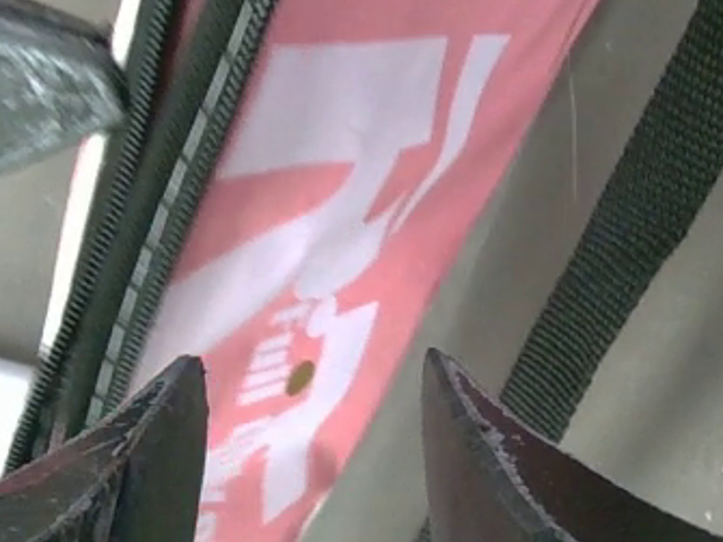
### Tell me the distance between the point at 631,430 and the point at 564,245. (Unit: m) A rough figure will do.
roughly 0.07 m

### Quick sanity check: the point at 607,156 more than 0.61 m out from the camera? (yes/no)
no

### Range to the point at 508,78 (m)? A rough figure will do.
roughly 0.24 m

